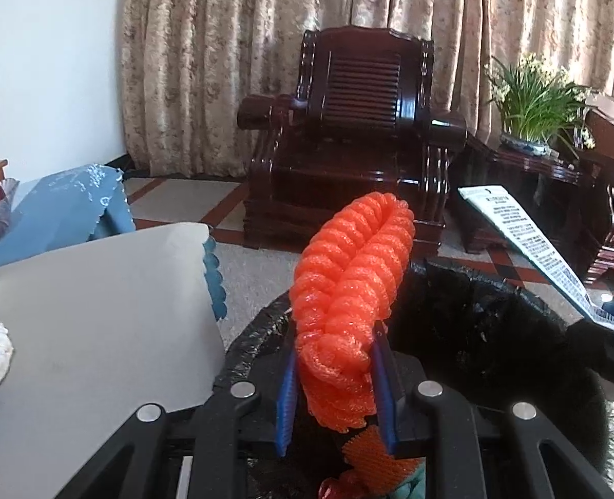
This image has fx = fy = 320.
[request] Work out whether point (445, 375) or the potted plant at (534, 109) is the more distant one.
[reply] potted plant at (534, 109)
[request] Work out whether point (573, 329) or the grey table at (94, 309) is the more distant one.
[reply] grey table at (94, 309)
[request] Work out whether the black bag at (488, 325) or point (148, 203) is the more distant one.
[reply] point (148, 203)
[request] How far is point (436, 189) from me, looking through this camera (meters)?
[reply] 1.028
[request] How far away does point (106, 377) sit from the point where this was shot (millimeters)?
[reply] 228
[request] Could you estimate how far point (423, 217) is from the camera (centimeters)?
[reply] 108.1
